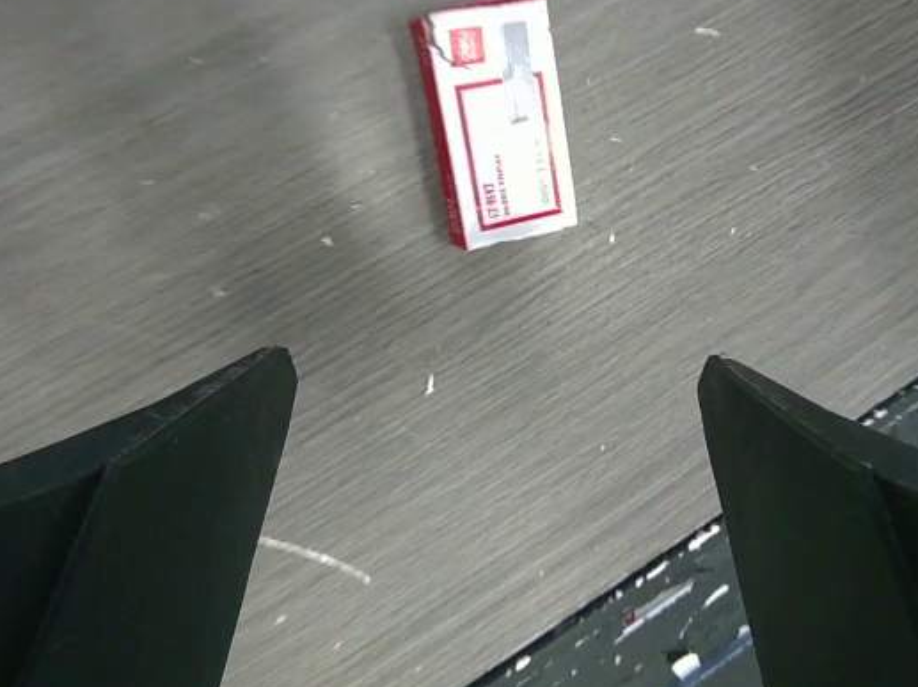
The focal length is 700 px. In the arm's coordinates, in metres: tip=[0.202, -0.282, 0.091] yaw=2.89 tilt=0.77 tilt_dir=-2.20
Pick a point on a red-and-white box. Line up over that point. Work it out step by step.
Red-and-white box: pixel (487, 54)
Spot straight below the gripper: (414, 298)
Error right in the image ≈ 0.017 m
Error up in the image ≈ 0.073 m
Image right, in the arm's axes = (cos(yaw), sin(yaw)) = (cos(2.89), sin(2.89)) = (-0.969, 0.249)
Image up, in the arm's axes = (-sin(yaw), cos(yaw)) = (-0.249, -0.969)
Move = error right × image right + error up × image up = 0.017 × (-0.969, 0.249) + 0.073 × (-0.249, -0.969) = (-0.035, -0.067) m
Target = tip + move = (0.202, -0.282) + (-0.035, -0.067) = (0.167, -0.349) m
Distance to move = √((-0.035)² + (-0.067)²) = 0.076 m
Lined up already (within 0.02 m)? 0.076 ≥ 0.02, so no
